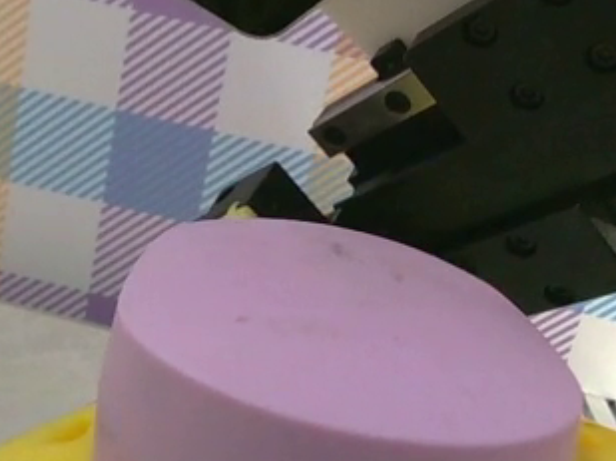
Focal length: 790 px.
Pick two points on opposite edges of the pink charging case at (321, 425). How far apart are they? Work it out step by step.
Actual span ~ 3.9 cm
Edge pixels: (96, 425), (577, 425)
Span in pixels = 577 - 96 = 481 px
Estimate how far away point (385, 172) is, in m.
0.179
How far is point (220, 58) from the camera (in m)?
0.665
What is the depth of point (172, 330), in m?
0.062
